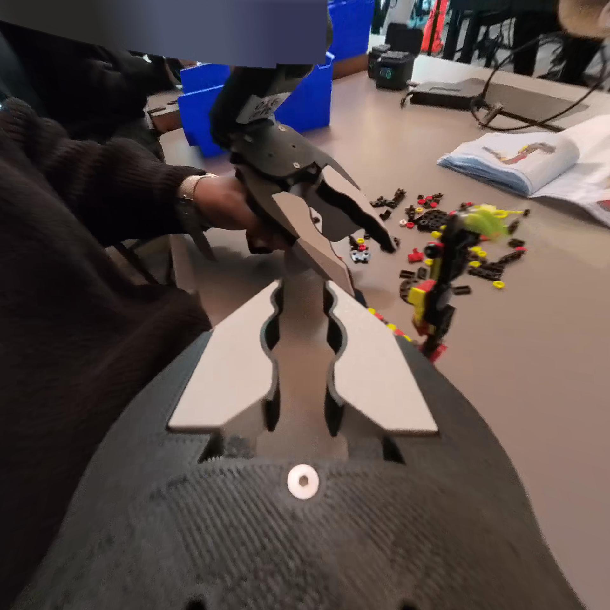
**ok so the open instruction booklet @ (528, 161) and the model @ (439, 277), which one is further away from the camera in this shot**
Ranking the open instruction booklet @ (528, 161) and the model @ (439, 277) by depth, the farther comes out as the open instruction booklet.

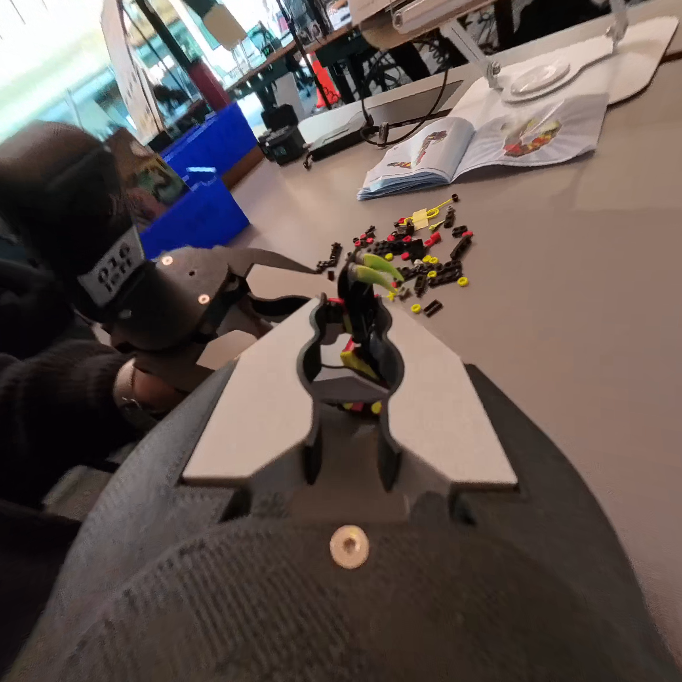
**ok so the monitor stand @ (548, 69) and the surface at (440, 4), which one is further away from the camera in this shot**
Ranking the monitor stand @ (548, 69) and the surface at (440, 4) by depth, the farther comes out as the monitor stand @ (548, 69).

